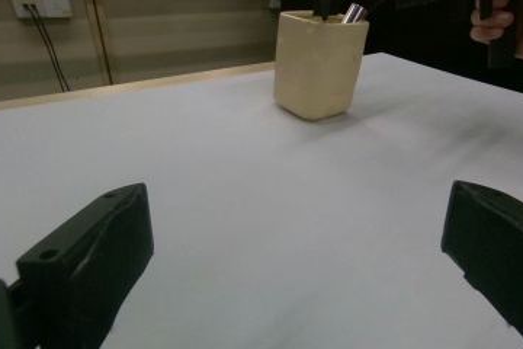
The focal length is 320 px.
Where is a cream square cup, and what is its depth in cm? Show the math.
Position in the image: (320, 47)
Opposite edges: (310, 120), (324, 22)
Size in the image = √((324 − 310)² + (120 − 22)²) = 99 px
Actual size ≈ 10.5 cm
Depth = focal length × actual size ÷ size in the image = 320 × 10.5 ÷ 99 = 33.9 cm
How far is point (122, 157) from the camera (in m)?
0.286
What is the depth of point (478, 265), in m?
0.078
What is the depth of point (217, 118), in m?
0.368
